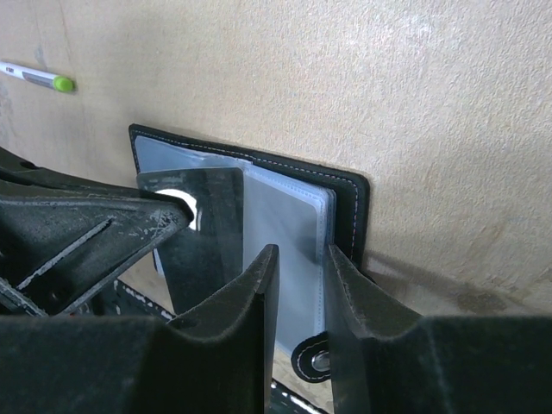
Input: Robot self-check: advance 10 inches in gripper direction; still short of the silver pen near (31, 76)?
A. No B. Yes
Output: A
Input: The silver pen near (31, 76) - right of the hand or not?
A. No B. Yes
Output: A
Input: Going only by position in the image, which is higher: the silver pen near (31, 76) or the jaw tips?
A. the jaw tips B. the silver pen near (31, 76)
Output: B
